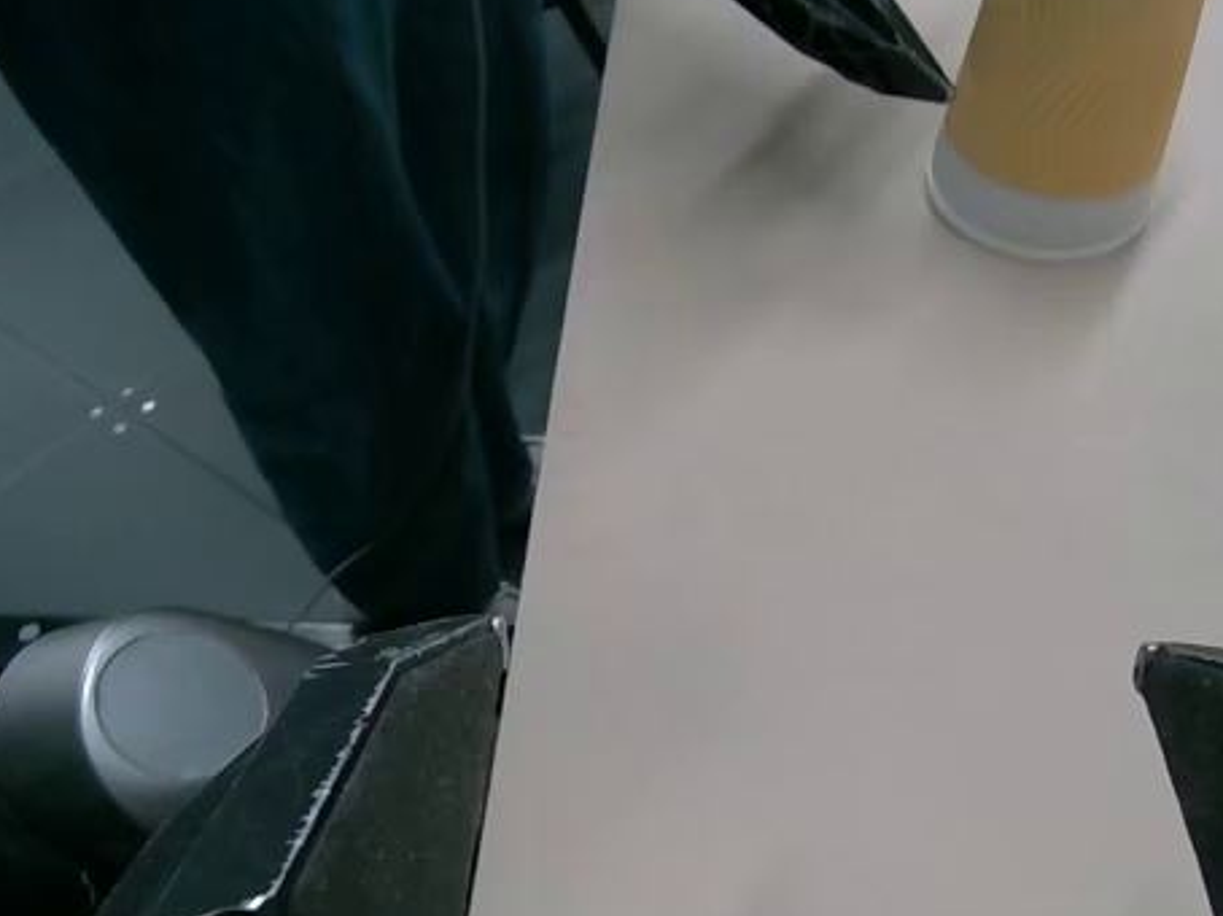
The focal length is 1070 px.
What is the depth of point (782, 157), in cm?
35.3
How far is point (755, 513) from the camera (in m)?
0.27
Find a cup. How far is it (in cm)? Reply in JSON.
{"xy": [1046, 160], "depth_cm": 30.0}
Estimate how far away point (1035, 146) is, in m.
0.30
